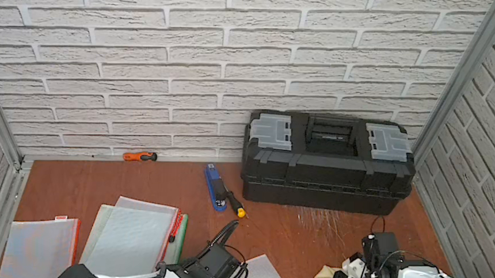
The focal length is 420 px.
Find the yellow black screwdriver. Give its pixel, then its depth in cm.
(240, 210), 109.3 cm
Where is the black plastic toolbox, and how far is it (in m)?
(292, 157), 1.003 m
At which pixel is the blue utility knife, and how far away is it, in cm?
(217, 186), 115.8 cm
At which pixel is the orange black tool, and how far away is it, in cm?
(126, 156), 123.7 cm
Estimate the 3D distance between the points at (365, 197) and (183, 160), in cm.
52.2
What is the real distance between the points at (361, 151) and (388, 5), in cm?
32.4
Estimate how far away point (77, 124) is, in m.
1.18
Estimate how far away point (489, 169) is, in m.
0.95
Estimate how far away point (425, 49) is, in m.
1.00
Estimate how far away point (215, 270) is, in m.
0.74
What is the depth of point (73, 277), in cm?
52.1
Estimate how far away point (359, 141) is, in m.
1.04
